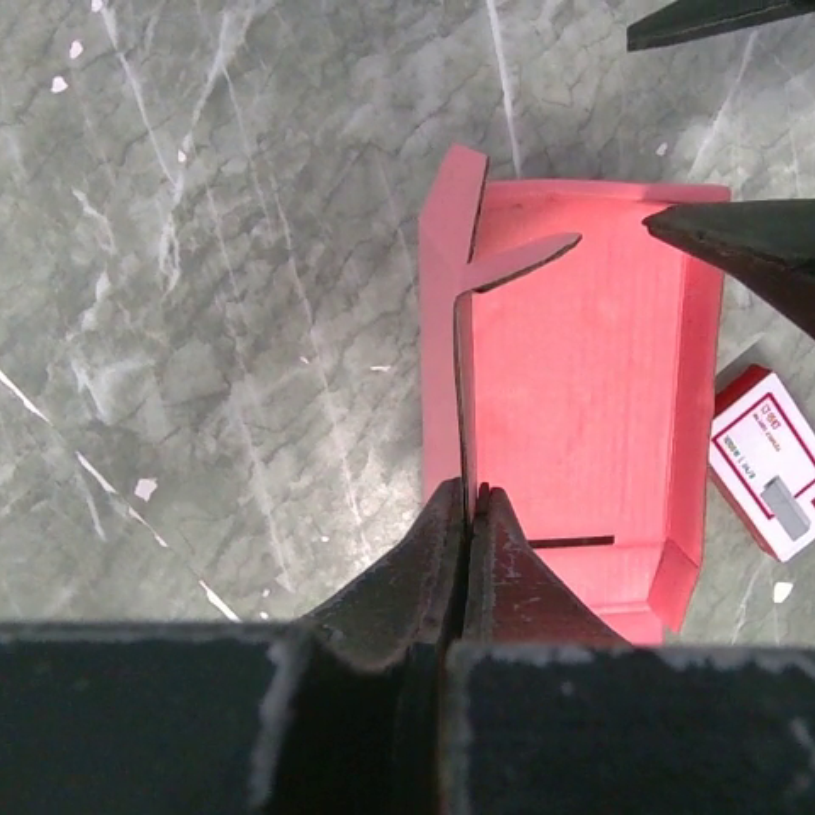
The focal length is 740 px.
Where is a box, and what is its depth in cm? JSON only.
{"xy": [776, 476], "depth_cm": 26.7}
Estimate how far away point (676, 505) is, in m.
0.267
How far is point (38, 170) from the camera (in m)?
0.208
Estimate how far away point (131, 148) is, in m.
0.211
